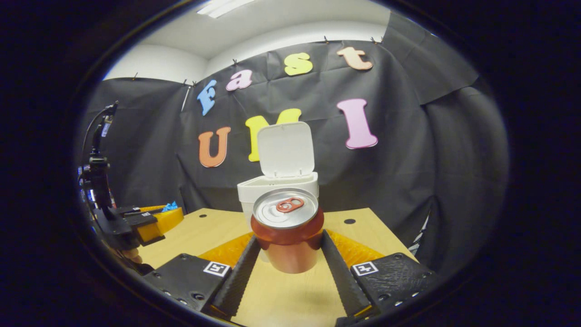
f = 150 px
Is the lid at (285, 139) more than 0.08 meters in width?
Yep
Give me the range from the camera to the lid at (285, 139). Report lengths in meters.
Somewhere near 0.465 meters.
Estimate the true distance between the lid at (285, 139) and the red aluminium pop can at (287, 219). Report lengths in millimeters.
393 millimeters
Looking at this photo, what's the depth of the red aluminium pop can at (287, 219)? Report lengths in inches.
The depth is 4.1 inches.
